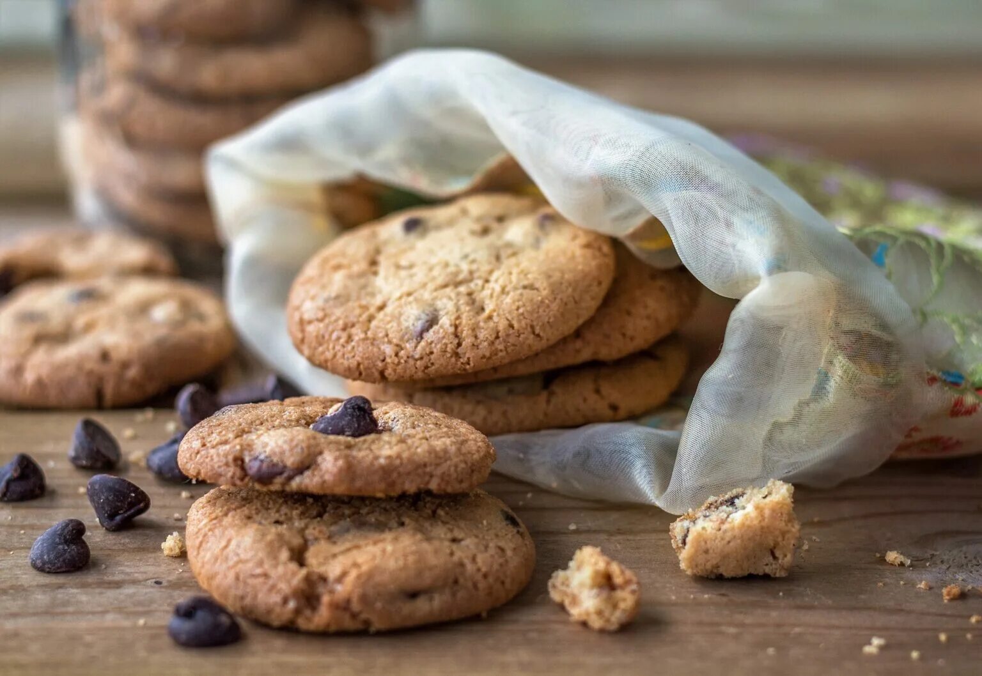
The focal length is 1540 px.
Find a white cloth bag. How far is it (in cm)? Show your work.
Pixel: (600, 177)
Edge pixels: (251, 128), (924, 403)
Apparent size = √((924 - 251)² + (403 - 128)²) = 727 px
Physical size ≈ 13.0 cm
Distance = focal length · physical size / apparent size = 1540 · 13.0 / 727 = 27.5 cm
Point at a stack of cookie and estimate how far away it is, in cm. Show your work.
Pixel: (493, 317)
Edge pixels: (293, 293), (679, 340)
Apparent size = √((679 - 293)² + (340 - 293)²) = 389 px
Physical size ≈ 7.2 cm
Distance = focal length · physical size / apparent size = 1540 · 7.2 / 389 = 28.5 cm
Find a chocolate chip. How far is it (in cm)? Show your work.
Pixel: (258, 391)
Edge pixels: (218, 397), (295, 386)
Apparent size = √((295 - 218)² + (397 - 386)²) = 78 px
Physical size ≈ 1.6 cm
Distance = focal length · physical size / apparent size = 1540 · 1.6 / 78 = 31.6 cm
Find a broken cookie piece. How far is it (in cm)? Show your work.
Pixel: (738, 534)
Edge pixels: (676, 551), (796, 519)
Apparent size = √((796 - 676)² + (551 - 519)²) = 124 px
Physical size ≈ 2.0 cm
Distance = focal length · physical size / apparent size = 1540 · 2.0 / 124 = 24.8 cm
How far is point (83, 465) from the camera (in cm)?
28.9
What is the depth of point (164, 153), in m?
0.39
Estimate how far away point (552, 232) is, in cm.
29.9
